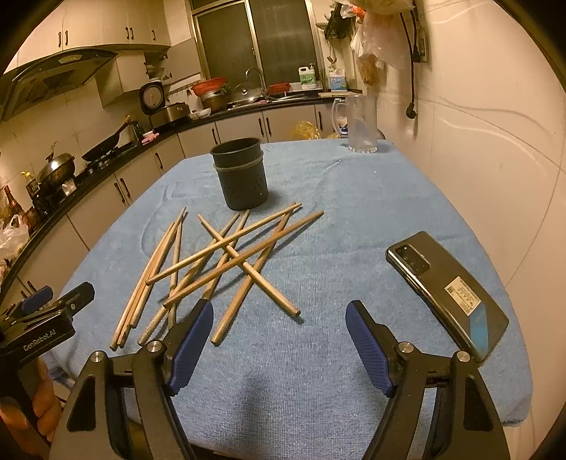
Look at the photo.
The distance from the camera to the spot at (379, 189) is 0.338 meters.
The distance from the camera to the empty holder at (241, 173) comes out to 0.304 meters.
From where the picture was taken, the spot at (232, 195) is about 0.330 meters away.
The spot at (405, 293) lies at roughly 0.185 meters from the camera.
